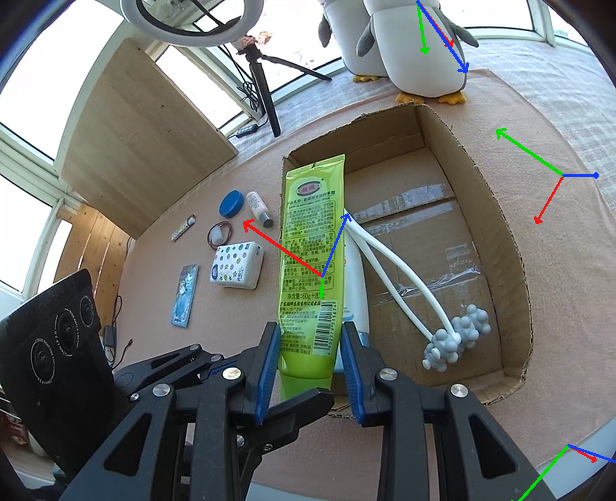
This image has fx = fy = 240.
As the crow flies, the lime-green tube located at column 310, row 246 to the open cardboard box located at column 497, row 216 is 12.9 centimeters.
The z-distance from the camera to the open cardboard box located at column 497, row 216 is 12.1 centimeters.
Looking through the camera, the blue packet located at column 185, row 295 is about 36.7 centimeters away.
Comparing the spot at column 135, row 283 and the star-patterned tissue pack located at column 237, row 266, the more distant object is the spot at column 135, row 283.
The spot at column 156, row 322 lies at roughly 41.4 centimeters from the camera.
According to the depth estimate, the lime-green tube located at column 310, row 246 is 12.6 centimeters from the camera.
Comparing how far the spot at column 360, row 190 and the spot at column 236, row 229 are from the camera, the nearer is the spot at column 360, row 190.
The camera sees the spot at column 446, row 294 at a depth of 17.3 centimeters.
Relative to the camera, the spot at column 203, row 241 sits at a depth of 40.2 centimeters.
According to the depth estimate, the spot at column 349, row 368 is 8.7 centimeters from the camera.
